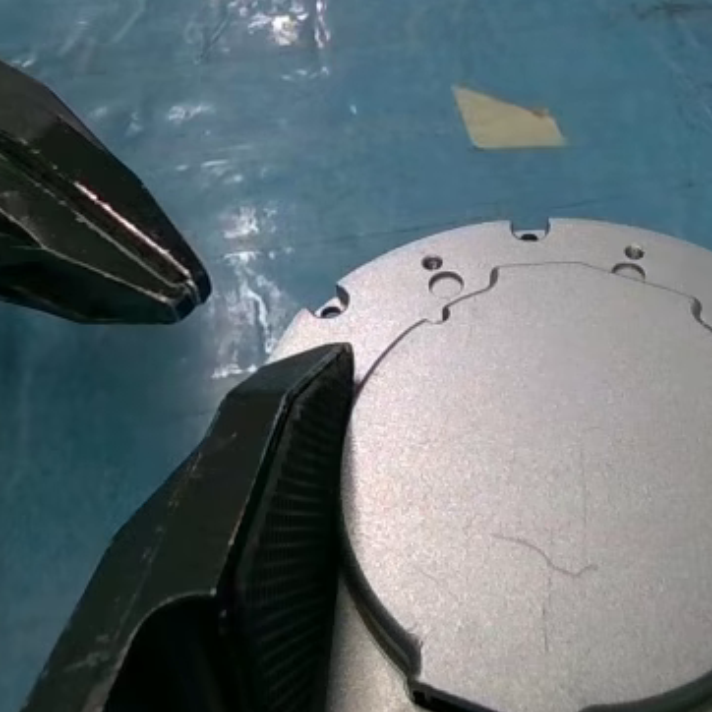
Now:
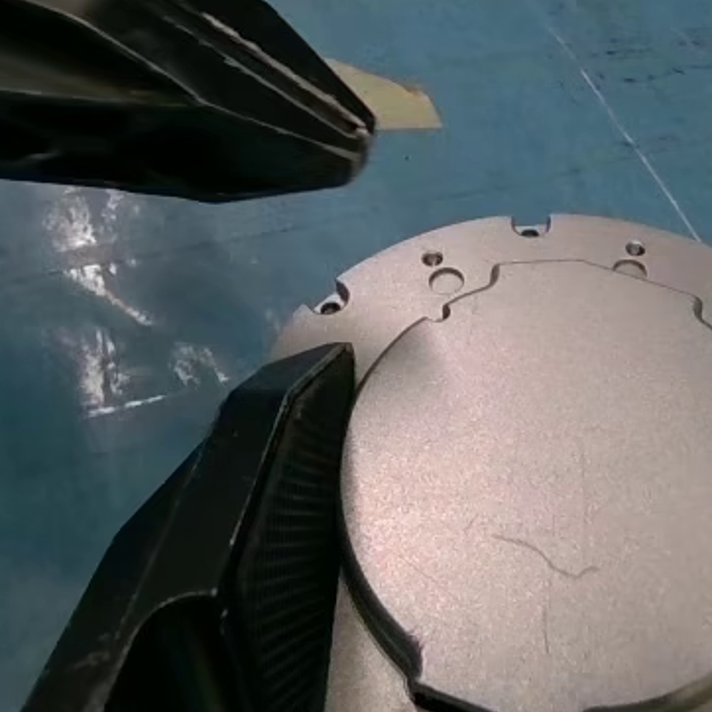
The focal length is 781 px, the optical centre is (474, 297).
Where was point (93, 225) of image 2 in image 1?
[257, 218]
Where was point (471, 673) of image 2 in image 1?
moved
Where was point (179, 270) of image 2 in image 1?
[328, 257]
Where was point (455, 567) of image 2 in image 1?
moved
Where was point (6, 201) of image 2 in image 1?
[191, 197]
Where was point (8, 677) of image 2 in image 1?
hidden
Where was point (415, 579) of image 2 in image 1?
moved
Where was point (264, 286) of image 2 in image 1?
hidden
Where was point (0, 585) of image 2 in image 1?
hidden
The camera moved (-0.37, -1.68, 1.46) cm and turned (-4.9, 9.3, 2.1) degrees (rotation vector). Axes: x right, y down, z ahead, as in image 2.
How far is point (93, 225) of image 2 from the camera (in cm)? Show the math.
Match in image 1: (257, 218)
Lens distortion: small
Corrected for the turn = (257, 218) rotated by (4.9, -9.3, -2.1) degrees = (105, 154)
Shift in y = 154 - 225 = -71 px
Pixels from centre = 154 - 297 = -143 px
Depth = (focal length * move down - pixels from centre * move ahead) / shift = (781 * (-1.68) - (-143) * 1.46) / (-71) = (-1312.08 - (-208.78)) / (-71) = -1103.3 / (-71) = 15.5 cm
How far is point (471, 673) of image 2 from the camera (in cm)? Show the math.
Match in image 1: it moved, so can't triangulate
Depth ≈ 7.0 cm
